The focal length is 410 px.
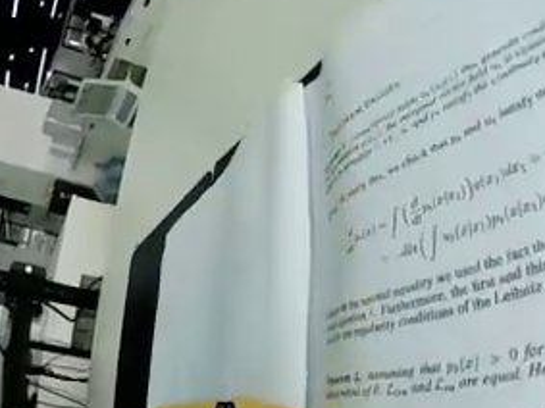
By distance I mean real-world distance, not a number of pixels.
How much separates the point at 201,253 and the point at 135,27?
2544 mm

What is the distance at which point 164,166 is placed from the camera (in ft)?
1.218

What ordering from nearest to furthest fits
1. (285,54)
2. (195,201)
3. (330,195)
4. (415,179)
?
(415,179)
(330,195)
(285,54)
(195,201)

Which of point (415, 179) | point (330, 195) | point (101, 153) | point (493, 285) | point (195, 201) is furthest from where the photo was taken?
point (101, 153)

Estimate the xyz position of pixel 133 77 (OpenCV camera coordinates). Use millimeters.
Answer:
(-1031, -978, 2868)

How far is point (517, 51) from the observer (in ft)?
0.254

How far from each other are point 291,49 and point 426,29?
4.43 inches

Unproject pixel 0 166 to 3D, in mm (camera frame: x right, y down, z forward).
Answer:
(-2798, -433, 3537)

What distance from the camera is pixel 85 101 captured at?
2.942m

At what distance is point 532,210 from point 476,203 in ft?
0.045

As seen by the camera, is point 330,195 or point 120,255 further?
point 120,255

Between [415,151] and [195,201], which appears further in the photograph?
[195,201]

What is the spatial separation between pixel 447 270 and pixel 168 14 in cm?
78.0

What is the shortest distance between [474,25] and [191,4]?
1.701ft

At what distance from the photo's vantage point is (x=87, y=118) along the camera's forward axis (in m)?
3.121

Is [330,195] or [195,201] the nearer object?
[330,195]

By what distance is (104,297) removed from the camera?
1.583 ft

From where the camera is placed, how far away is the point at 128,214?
0.476m

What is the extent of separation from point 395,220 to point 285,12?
0.576 feet

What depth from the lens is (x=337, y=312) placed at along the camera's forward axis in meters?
0.106

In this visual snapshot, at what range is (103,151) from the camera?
11.582 feet

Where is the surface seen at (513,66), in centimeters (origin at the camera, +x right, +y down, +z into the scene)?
(5.6, -3.2, 7.8)

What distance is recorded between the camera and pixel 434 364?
7.6cm
